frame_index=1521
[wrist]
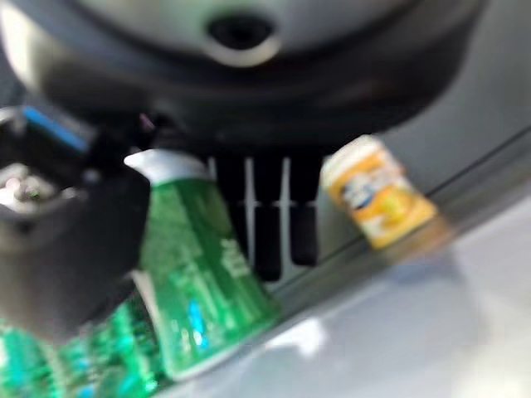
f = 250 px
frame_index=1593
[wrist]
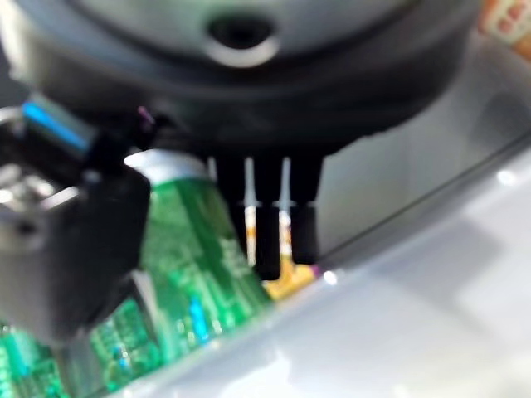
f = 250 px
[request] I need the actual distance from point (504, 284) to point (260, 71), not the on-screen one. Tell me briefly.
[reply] Estimated: 4.1 in.
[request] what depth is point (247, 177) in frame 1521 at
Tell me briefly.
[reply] Roughly 4.2 in from the viewpoint.
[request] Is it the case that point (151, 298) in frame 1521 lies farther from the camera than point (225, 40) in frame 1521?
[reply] Yes.
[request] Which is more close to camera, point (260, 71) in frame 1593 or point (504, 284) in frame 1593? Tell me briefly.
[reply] point (260, 71) in frame 1593
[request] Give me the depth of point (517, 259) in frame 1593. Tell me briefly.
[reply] 3.7 in, roughly.
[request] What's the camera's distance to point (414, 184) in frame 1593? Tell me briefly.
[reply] That's 9.9 in.
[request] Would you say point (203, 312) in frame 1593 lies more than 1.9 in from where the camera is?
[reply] Yes.
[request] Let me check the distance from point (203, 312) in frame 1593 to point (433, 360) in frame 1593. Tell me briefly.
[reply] About 2.4 in, straight-line.
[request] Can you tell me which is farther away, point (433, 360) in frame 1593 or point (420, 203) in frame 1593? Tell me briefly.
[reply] Looks like point (420, 203) in frame 1593.
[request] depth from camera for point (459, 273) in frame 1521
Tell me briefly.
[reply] Estimated at 3.5 in.
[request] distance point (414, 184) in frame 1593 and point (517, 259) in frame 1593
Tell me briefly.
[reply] 6.8 in or so.
